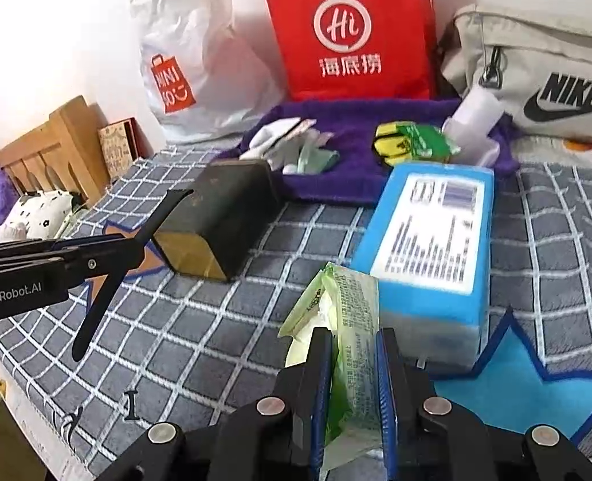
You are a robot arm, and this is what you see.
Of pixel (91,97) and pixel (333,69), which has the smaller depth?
Pixel (333,69)

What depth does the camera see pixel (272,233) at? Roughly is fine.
362 millimetres

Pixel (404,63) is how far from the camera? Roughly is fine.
435 millimetres

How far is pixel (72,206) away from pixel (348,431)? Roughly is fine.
1356 millimetres

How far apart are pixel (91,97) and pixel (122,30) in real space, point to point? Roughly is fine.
281 millimetres

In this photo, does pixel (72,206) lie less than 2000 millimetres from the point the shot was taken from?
Yes

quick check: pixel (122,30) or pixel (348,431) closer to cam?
Pixel (348,431)

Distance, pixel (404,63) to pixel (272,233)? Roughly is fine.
305 millimetres

